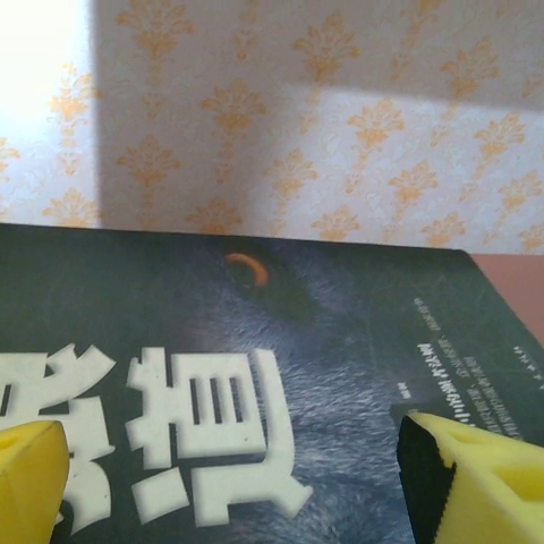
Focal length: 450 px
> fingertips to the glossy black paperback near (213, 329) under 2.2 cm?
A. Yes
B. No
B
